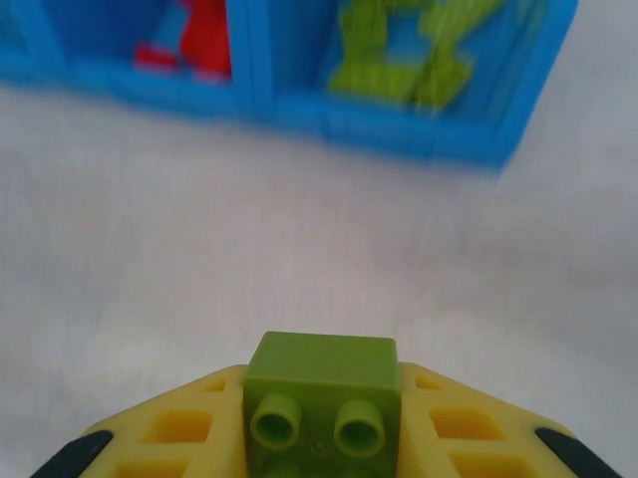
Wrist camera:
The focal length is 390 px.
pixel x=116, y=37 camera range = 30.1 centimeters
depth to pixel x=232, y=43 = 21.5 centimeters
lens-to-pixel x=132, y=221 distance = 29.2 centimeters
closer one (pixel x=383, y=122, pixel x=114, y=238) = pixel x=383, y=122
farther from camera (pixel x=400, y=135 vs pixel x=134, y=91) = pixel x=134, y=91
